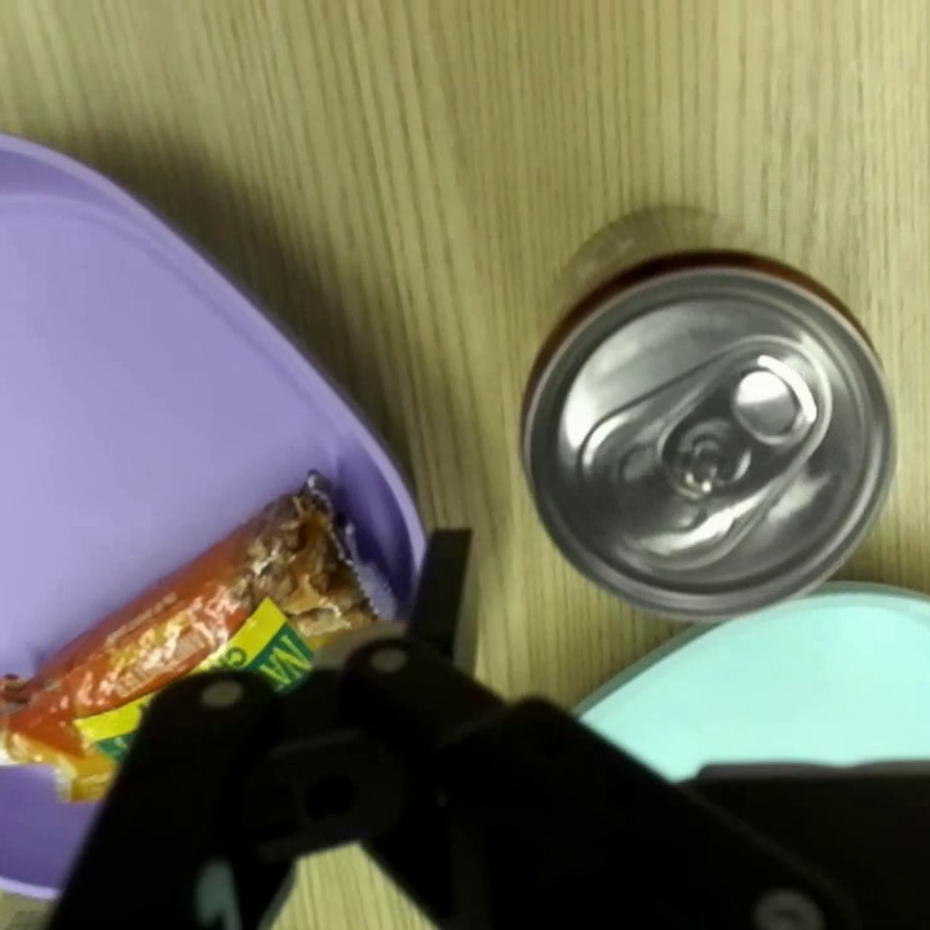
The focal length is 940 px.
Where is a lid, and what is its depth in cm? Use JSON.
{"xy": [707, 454], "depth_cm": 14.0}
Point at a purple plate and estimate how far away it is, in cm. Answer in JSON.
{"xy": [18, 402], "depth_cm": 25.0}
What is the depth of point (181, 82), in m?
0.225
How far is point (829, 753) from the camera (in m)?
0.272
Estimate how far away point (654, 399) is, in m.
0.138
